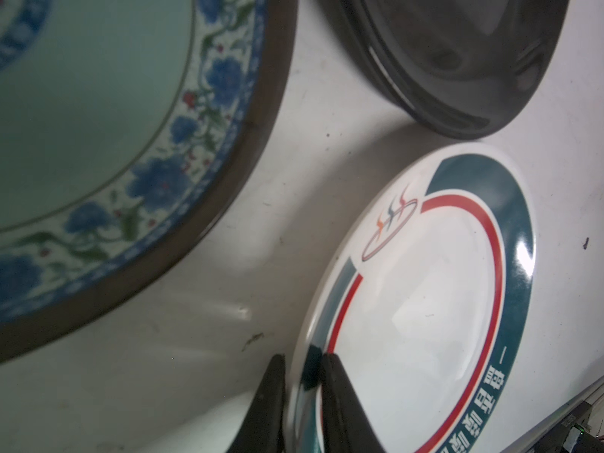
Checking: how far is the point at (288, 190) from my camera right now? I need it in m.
I'd estimate 0.085 m.

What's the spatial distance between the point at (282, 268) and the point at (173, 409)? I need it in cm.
Somewhere around 5.4 cm.

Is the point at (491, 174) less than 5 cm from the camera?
no

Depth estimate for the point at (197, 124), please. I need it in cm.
Looks like 6.3 cm.

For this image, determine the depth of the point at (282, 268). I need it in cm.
9.1 cm.

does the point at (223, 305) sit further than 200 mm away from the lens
no

